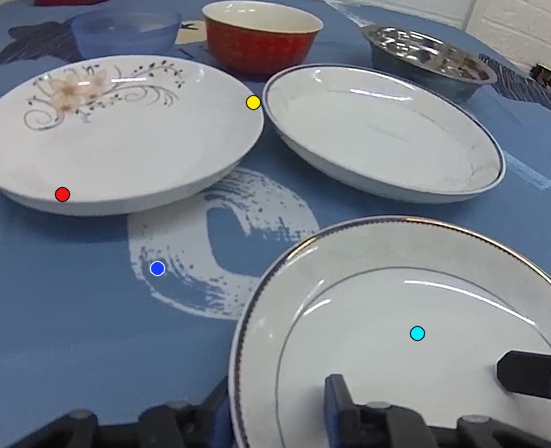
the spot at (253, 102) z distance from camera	28.6 cm
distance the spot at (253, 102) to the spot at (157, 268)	13.2 cm
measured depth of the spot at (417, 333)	18.5 cm
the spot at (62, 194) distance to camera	23.4 cm
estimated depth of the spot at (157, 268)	21.0 cm
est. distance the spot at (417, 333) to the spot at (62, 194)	20.0 cm
